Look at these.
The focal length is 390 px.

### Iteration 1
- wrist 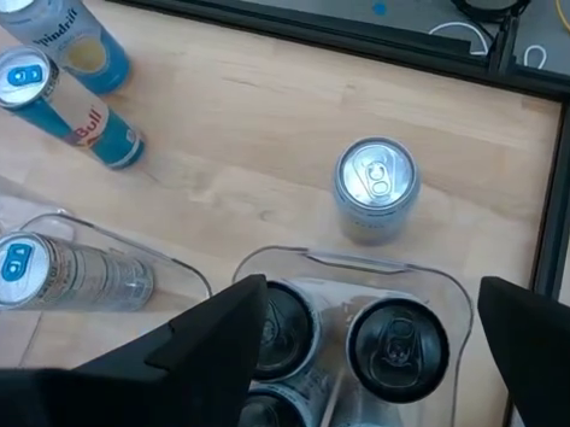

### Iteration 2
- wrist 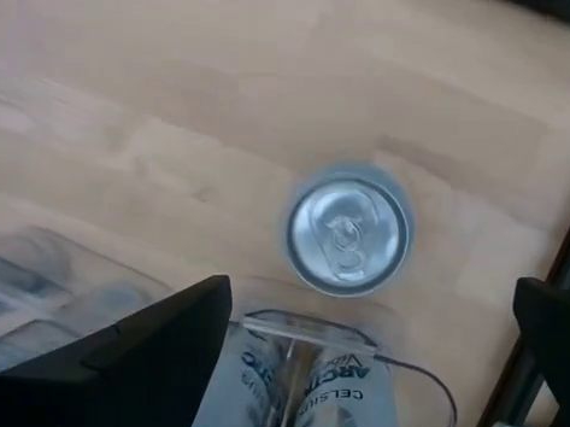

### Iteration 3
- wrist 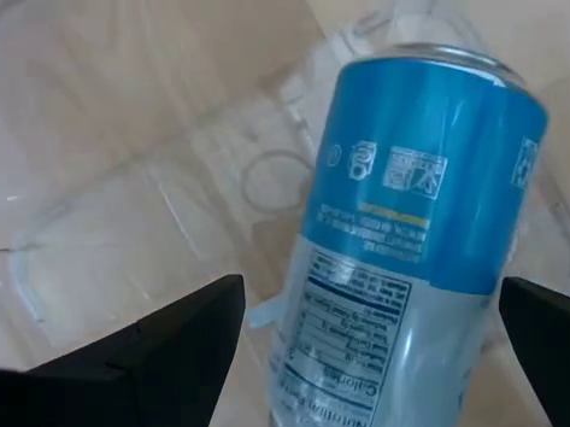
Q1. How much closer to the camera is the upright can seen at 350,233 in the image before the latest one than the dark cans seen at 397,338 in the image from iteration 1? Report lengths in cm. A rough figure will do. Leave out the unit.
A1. 4

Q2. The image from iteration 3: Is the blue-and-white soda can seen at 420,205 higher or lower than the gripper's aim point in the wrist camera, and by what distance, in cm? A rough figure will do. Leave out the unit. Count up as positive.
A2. 3

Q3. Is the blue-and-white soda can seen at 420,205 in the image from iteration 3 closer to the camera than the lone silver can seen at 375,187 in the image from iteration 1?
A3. yes

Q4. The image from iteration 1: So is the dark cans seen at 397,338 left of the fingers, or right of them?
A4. right

